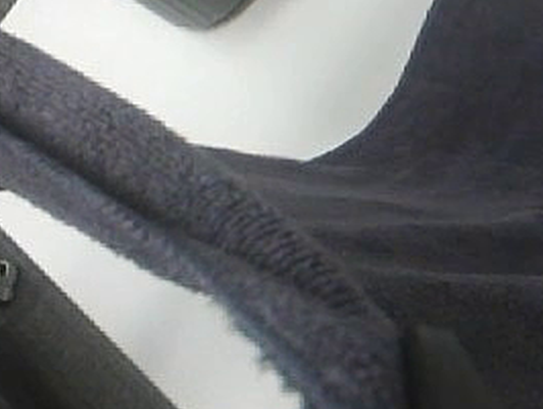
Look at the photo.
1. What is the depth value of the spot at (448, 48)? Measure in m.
0.576 meters
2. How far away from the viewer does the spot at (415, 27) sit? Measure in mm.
610 millimeters
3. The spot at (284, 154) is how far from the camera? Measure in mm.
634 millimeters
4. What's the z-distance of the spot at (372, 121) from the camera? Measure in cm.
59.0 centimeters
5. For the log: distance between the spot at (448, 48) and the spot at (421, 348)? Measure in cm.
48.6 centimeters
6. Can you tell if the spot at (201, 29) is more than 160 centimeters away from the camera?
no
